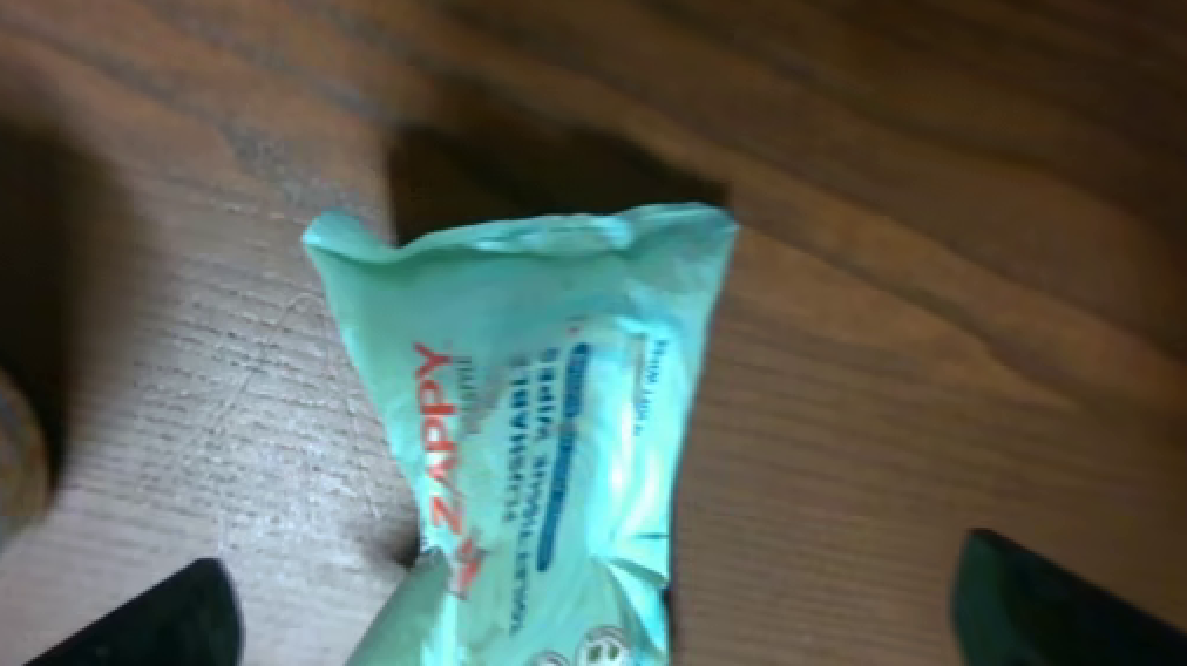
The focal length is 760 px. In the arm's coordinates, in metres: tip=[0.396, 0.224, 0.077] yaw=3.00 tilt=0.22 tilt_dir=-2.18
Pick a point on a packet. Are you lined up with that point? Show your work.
Packet: pixel (524, 324)
Where the gripper would land: (549, 453)
Error right in the image ≈ -0.005 m
Error up in the image ≈ 0.026 m
Image right, in the arm's axes = (cos(yaw), sin(yaw)) = (cos(3.00), sin(3.00)) = (-0.990, 0.141)
Image up, in the arm's axes = (-sin(yaw), cos(yaw)) = (-0.141, -0.990)
Move = error right * image right + error up * image up = -0.005 * (-0.990, 0.141) + 0.026 * (-0.141, -0.990) = (0.001, -0.026) m
Goal = tip + move = (0.396, 0.224) + (0.001, -0.026) = (0.397, 0.198) m
Distance to move = sqrt(0.001^2 + (-0.026)^2) = 0.026 m
Lined up (within 0.02 m)? 0.026 >= 0.02, so no
